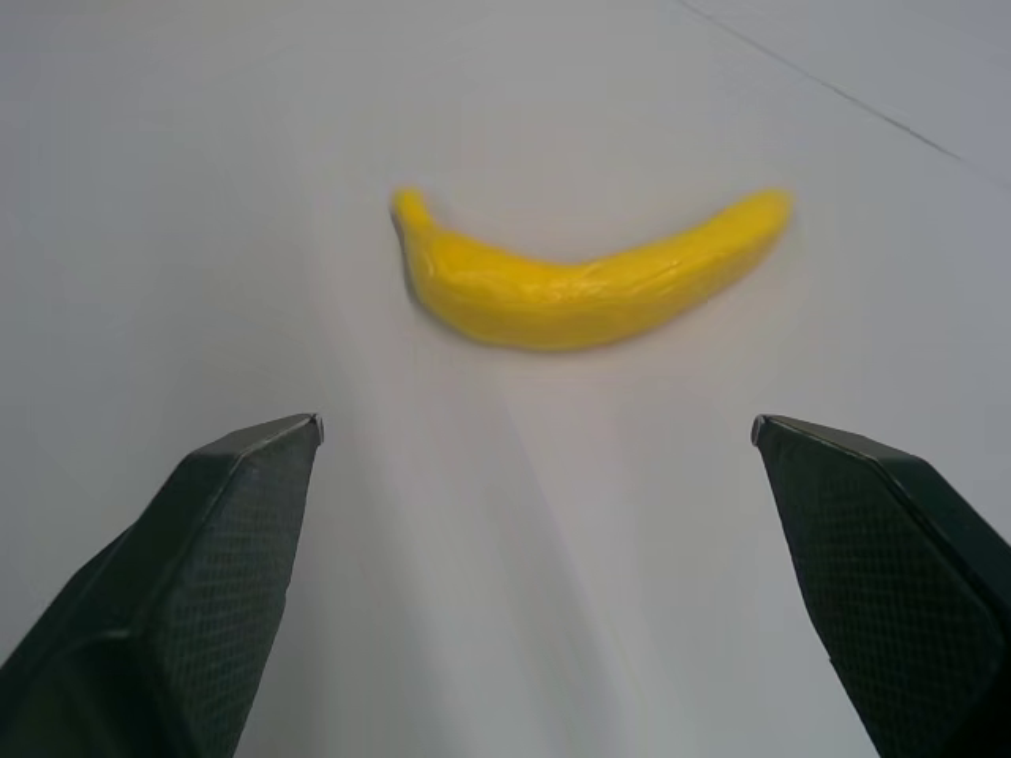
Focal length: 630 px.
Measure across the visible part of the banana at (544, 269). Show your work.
Real span ≈ 12.4 cm
Edge pixels: (404, 269), (749, 271)
Apparent span = sqrt((749 - 404)^2 + (271 - 269)^2) = 345 px
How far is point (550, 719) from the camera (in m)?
0.168
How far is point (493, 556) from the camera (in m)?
0.189
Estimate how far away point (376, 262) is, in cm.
23.7
